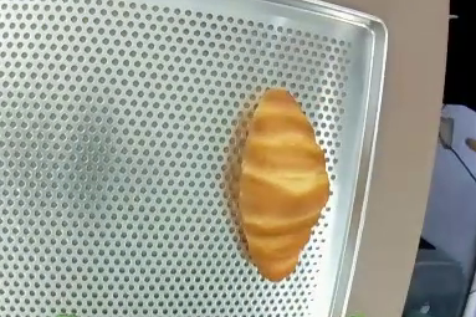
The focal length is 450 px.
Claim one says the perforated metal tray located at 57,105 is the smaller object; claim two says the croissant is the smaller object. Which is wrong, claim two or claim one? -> claim one
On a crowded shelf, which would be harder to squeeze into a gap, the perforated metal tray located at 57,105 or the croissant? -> the perforated metal tray
